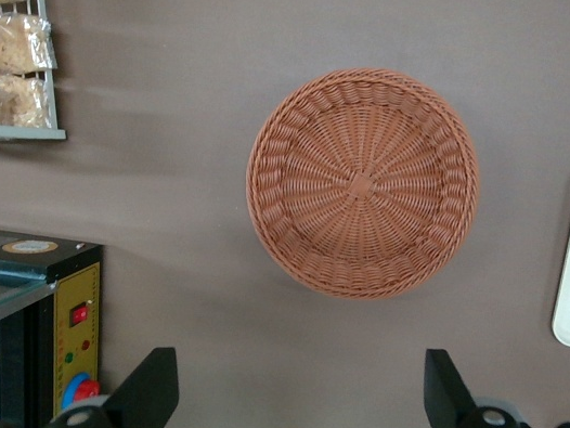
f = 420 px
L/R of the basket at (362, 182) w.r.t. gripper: right
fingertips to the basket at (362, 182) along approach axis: 42.1 cm
